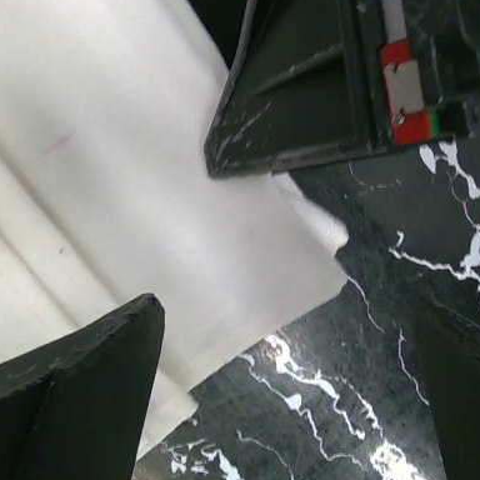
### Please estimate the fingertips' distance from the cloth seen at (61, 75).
4.6 in

